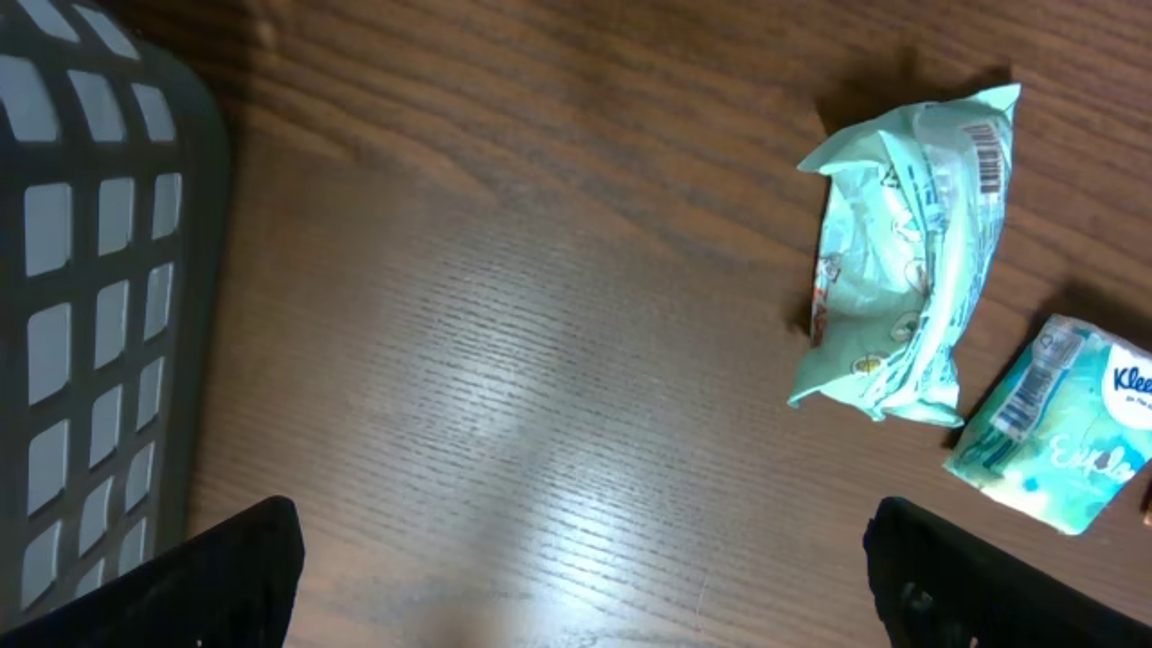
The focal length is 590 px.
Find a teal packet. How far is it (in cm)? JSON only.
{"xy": [918, 164], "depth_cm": 18.2}
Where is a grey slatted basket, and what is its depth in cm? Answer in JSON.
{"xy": [114, 143], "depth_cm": 15.9}
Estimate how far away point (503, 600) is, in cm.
29.2
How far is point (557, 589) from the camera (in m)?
0.29
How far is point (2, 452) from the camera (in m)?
0.15
